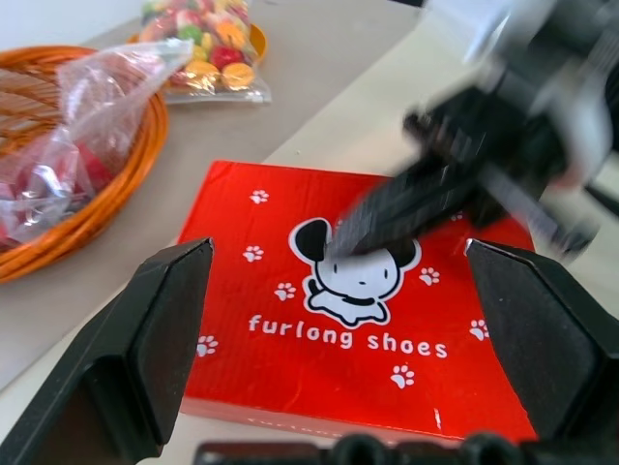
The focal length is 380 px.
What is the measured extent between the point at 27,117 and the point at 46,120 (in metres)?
0.016

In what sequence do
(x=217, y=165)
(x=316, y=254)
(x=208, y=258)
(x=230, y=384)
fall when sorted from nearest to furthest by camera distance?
(x=208, y=258) → (x=230, y=384) → (x=316, y=254) → (x=217, y=165)

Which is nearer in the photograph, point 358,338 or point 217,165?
point 358,338

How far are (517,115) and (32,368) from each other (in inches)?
12.41

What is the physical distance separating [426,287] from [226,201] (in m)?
0.125

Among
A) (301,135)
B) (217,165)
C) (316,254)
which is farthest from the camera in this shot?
(301,135)

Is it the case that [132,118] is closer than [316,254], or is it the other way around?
[316,254]

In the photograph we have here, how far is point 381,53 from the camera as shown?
47.9 centimetres

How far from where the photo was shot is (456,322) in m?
0.178

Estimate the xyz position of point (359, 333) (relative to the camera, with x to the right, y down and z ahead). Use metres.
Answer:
(0.024, 0.047, 0.176)

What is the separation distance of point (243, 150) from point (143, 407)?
34.0 centimetres

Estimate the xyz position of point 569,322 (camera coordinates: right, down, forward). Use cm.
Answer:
(4.5, 1.6, 6.5)

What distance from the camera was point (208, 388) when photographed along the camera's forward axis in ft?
0.540

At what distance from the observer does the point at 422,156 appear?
6.79 inches

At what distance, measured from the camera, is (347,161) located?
0.354 meters

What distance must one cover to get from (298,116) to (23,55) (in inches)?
10.59

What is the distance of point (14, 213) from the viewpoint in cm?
24.8

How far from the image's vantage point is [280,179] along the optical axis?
24.0 cm

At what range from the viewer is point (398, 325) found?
7.00 inches

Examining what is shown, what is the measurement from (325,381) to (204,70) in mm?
347

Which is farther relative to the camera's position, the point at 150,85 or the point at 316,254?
the point at 150,85

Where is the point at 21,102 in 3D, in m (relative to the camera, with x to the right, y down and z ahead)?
(-0.285, -0.130, 0.377)

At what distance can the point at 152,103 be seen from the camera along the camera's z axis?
32.4 centimetres
